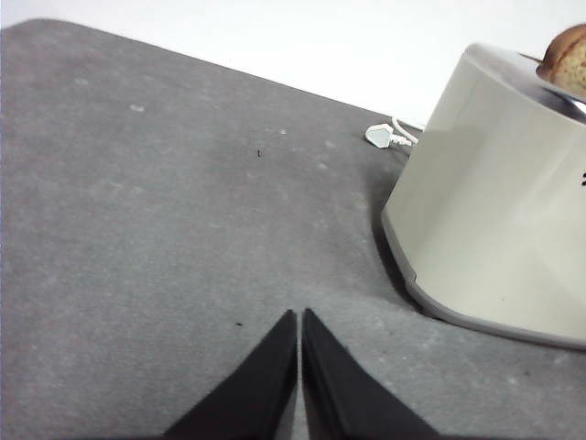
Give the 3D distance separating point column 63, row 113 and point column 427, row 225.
approximately 36.1 centimetres
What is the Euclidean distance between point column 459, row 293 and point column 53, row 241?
approximately 28.1 centimetres
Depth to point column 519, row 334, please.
approximately 32.4 centimetres
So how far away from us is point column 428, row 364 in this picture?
approximately 28.9 centimetres
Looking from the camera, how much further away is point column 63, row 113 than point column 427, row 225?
approximately 10.1 centimetres
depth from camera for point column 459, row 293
approximately 30.0 centimetres
